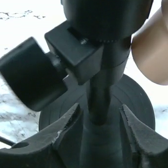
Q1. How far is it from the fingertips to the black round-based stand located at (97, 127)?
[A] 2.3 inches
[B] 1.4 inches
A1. B

